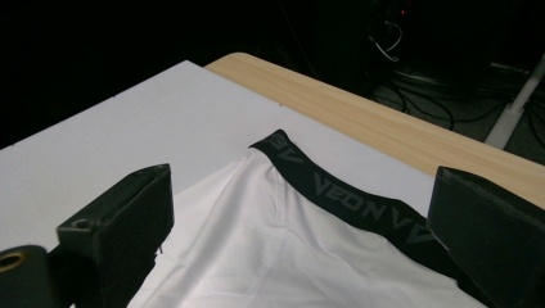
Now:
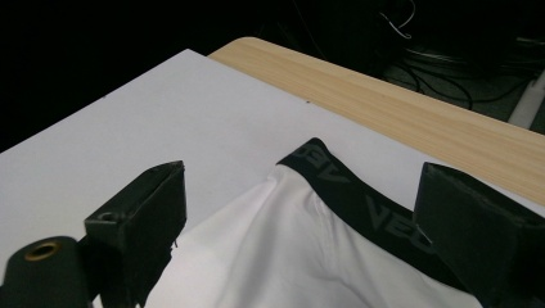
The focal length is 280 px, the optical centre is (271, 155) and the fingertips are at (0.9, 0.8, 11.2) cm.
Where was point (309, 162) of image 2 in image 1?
[272, 146]
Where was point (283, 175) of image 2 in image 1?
[251, 154]
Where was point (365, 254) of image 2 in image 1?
[308, 211]
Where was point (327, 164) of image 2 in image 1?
[286, 148]
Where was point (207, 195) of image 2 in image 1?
[192, 169]
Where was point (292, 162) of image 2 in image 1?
[260, 145]
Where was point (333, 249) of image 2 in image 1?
[284, 206]
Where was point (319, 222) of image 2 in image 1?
[275, 188]
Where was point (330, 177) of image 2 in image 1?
[288, 158]
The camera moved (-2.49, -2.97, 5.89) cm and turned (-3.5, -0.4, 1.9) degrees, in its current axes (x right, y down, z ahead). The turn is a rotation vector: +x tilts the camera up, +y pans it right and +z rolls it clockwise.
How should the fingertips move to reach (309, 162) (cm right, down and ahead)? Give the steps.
Match in image 1: (272, 146)
Lens distortion: small
With the camera's turn undone = (272, 146) rotated by (3.5, 0.4, -1.9) degrees = (273, 129)
Parallax in x = 273 - 309 = -36 px
Pixels from centre = 273 - 271 = 2 px
Depth = (focal length · move right - pixels from centre · move ahead) / parallax = (280 · (-2.49) - 2 · 5.89) / (-36) = (-697.2 - 11.78) / (-36) = -708.98 / (-36) = 19.7 cm
Right of the camera = (x - centre x) · depth / focal length = (309 - 271) · 19.7 / 280 = 2.7 cm
Down from the camera = (y - centre y) · depth / focal length = (162 - 155) · 19.7 / 280 = 0.5 cm
Offset = (right, down, depth) - fingertips = (2.7, 0.5, 19.7) - (0.9, 0.8, 11.2) = (1.8, -0.3, 8.5) cm
If I closed now, would that point be between the fingertips? no
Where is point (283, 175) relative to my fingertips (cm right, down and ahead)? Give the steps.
Match in image 1: (251, 154)
Lens distortion: small
With the camera's turn undone = (251, 154) rotated by (3.5, 0.4, -1.9) degrees = (253, 138)
Parallax in y = 138 - 175 = -37 px
Pixels from centre = 138 - 155 = -17 px
Depth = (focal length · move down - pixels from centre · move ahead) / parallax = (280 · (-2.97) - (-17) · 5.89) / (-37) = (-831.6 - (-100.13)) / (-37) = -731.47 / (-37) = 19.8 cm
Right of the camera = (x - centre x) · depth / focal length = (283 - 271) · 19.8 / 280 = 0.8 cm
Down from the camera = (y - centre y) · depth / focal length = (175 - 155) · 19.8 / 280 = 1.4 cm
Offset = (right, down, depth) - fingertips = (0.8, 1.4, 19.8) - (0.9, 0.8, 11.2) = (-0.1, 0.6, 8.6) cm
If I closed now, would that point be between the fingertips? no
